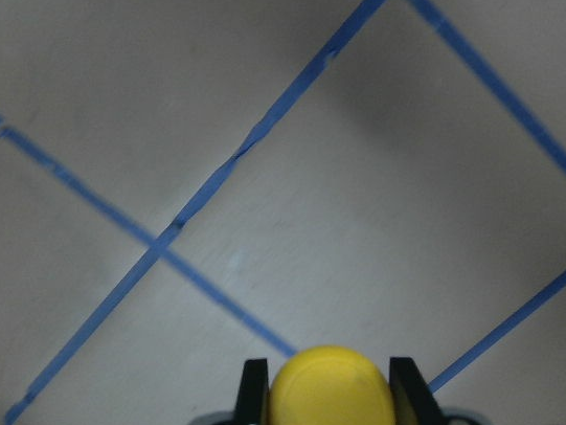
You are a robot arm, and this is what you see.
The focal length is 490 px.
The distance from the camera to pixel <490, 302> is 37 centimetres.
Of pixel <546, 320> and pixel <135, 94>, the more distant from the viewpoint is pixel <546, 320>.
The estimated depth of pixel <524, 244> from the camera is 35 centimetres.
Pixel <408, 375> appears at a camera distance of 14 centimetres.
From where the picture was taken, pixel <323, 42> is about 31 centimetres away.
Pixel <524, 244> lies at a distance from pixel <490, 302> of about 5 centimetres.
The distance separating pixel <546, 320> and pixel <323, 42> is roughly 27 centimetres.
